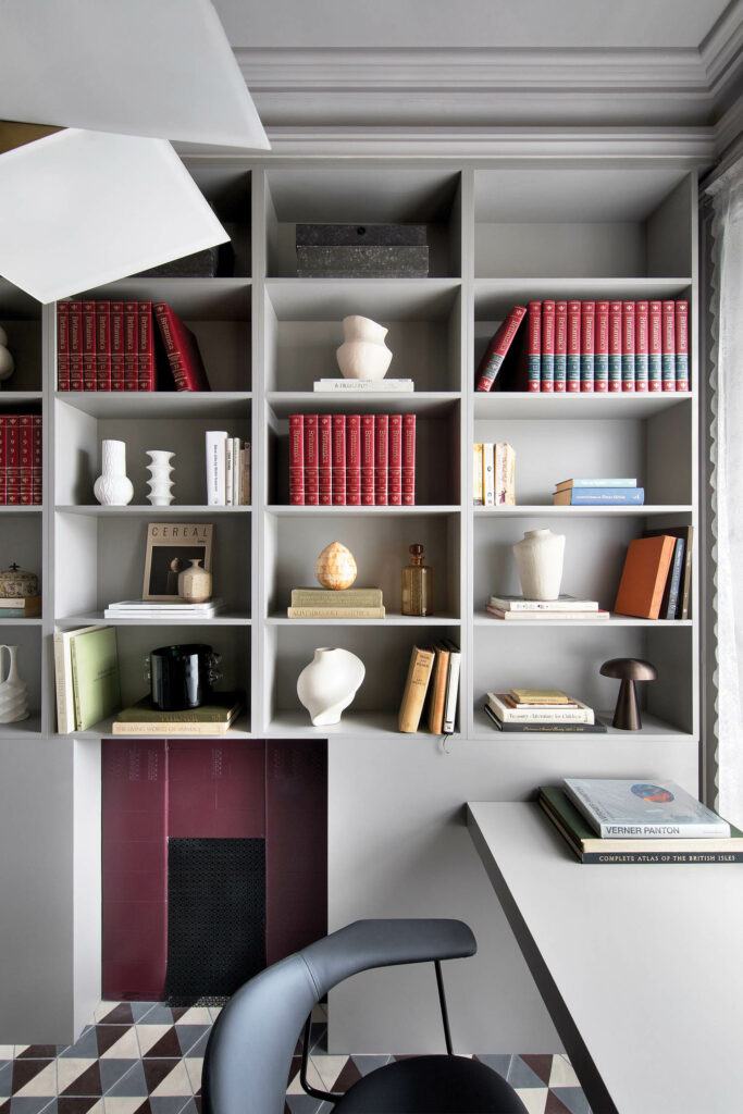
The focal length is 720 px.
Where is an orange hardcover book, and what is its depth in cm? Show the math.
Position in the image: (645, 576)
Endpoints: (633, 614), (659, 535)
Size in pixels = √((659 - 633)² + (614 - 535)²) = 83 px
Actual size ≈ 24.8 cm
Depth = focal length × actual size / size in pixels = 720 × 24.8 / 83 = 215.1 cm
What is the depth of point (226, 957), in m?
2.284
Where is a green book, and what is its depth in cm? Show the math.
Position in the image: (188, 715)
Endpoints: (116, 716), (242, 705)
Size in pixels = √((242 - 116)² + (716 - 705)²) = 126 px
Actual size ≈ 37.1 cm
Depth = focal length × actual size / size in pixels = 720 × 37.1 / 126 = 212.0 cm
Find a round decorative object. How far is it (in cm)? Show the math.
Position in the image: (330, 684)
Endpoints: (313, 726), (344, 650)
Size in pixels = √((344 - 313)² + (726 - 650)²) = 82 px
Actual size ≈ 23.8 cm
Depth = focal length × actual size / size in pixels = 720 × 23.8 / 82 = 209.0 cm
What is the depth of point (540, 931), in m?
1.505
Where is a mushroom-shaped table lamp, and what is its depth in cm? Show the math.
Position in the image: (629, 689)
Endpoints: (628, 730), (629, 657)
Size in pixels = √((629 - 628)² + (730 - 657)²) = 73 px
Actual size ≈ 21.2 cm
Depth = focal length × actual size / size in pixels = 720 × 21.2 / 73 = 209.1 cm
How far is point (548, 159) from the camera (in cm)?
204.5
